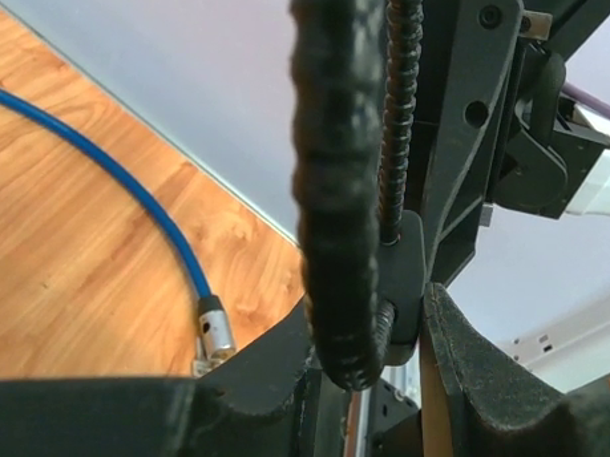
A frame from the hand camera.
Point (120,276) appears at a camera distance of 20.3 inches.
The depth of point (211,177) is 30.3 inches.
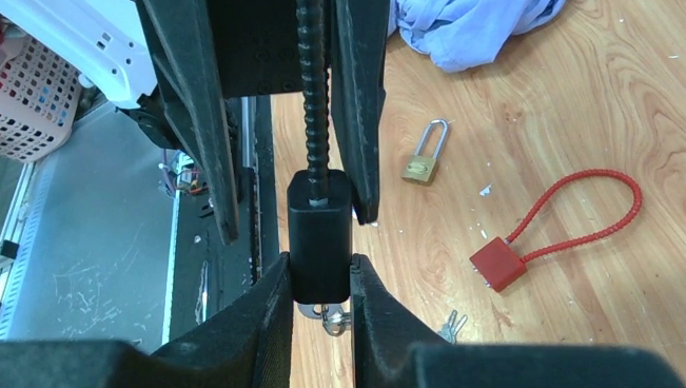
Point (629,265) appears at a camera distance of 12.9 inches.
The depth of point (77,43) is 17.3 inches.
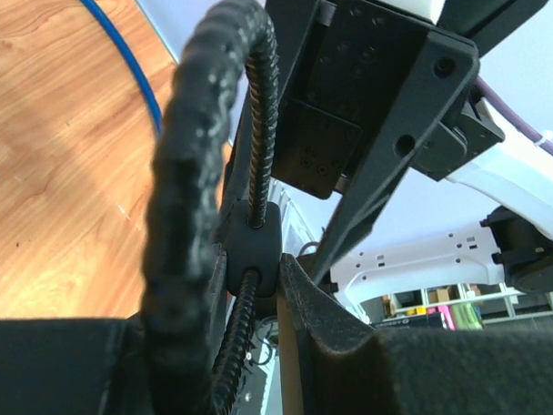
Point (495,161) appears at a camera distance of 12.6 inches.
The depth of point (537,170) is 13.0 inches.
